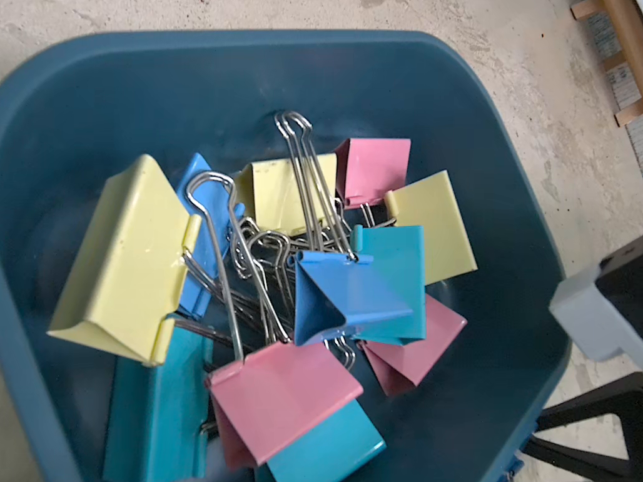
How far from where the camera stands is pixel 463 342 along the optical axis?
25.4 cm

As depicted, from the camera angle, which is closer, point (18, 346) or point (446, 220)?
point (18, 346)

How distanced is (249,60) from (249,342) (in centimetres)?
10.0

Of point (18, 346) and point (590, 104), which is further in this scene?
point (590, 104)

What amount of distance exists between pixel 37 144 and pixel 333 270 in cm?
11.5

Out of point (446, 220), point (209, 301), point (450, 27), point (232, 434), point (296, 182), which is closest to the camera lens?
point (232, 434)

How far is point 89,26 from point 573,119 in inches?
20.24

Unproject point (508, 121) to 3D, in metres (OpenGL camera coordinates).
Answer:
(0.164, 0.098, -0.401)

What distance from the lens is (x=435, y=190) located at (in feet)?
0.77

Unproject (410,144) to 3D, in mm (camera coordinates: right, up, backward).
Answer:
(49, 50, -250)

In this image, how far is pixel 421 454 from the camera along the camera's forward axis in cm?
17.9

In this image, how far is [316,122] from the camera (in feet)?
0.69

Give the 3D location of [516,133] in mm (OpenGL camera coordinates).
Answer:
(174, 89, -407)

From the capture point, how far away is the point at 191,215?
0.14 meters

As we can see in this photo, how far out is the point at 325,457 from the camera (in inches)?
6.13

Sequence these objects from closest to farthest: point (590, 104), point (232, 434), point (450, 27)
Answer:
point (232, 434), point (450, 27), point (590, 104)

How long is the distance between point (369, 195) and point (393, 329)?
76mm

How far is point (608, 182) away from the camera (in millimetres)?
524

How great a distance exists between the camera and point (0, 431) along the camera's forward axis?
0.363ft

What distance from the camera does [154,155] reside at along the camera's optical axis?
16.0 cm

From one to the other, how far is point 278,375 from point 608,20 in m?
0.72

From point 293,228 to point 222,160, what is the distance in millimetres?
43

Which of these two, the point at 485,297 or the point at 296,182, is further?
the point at 485,297
